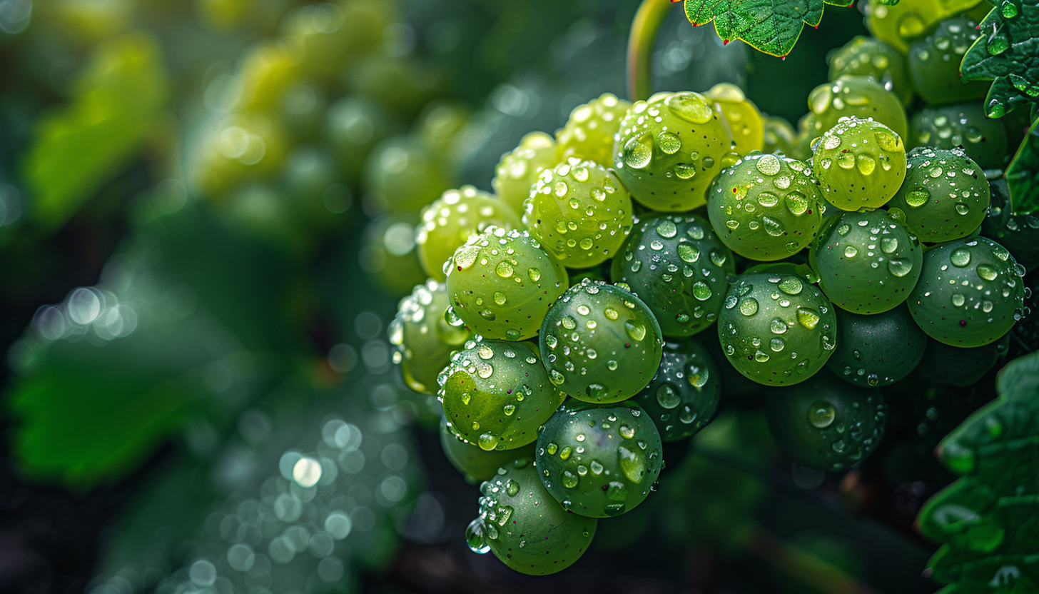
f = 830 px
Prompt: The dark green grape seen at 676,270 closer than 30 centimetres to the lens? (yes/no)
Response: yes

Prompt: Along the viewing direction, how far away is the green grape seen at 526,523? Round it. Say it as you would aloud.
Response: twelve centimetres

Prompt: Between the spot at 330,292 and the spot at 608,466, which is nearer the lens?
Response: the spot at 608,466

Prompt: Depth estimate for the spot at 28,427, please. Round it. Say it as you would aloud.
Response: twenty-five centimetres

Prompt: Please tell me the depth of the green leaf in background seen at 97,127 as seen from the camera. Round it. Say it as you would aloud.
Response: twenty-seven centimetres

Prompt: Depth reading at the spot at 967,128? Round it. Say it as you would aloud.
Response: thirteen centimetres

